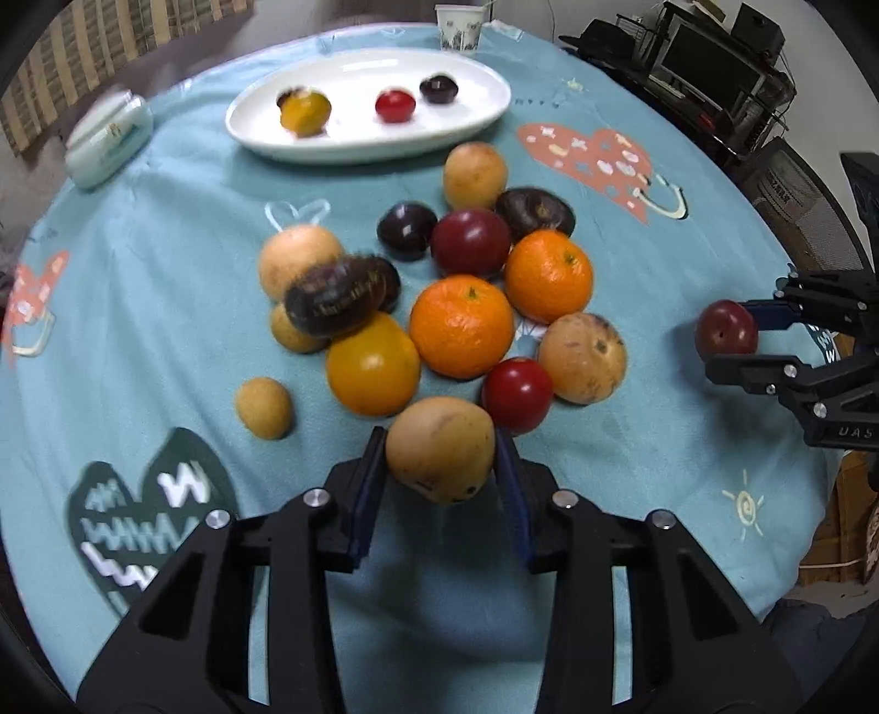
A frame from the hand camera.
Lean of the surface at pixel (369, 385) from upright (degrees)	56 degrees
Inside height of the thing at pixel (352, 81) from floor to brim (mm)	30 millimeters
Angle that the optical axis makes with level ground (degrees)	66 degrees
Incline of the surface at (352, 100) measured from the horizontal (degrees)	1 degree
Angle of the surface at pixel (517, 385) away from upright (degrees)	77 degrees
